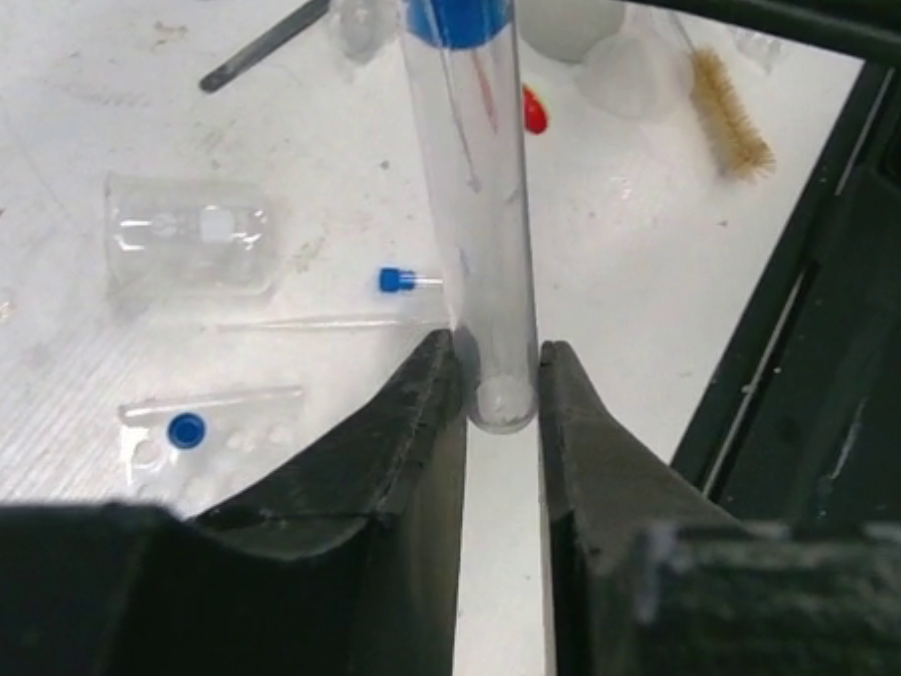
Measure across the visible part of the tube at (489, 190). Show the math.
Actual span ≈ 1.2 cm
Opposite edges: (430, 200), (524, 185)
Apparent span = √((524 - 430)² + (200 - 185)²) = 95 px
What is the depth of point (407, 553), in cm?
7.2
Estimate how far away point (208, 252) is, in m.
0.416
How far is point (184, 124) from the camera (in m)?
0.430
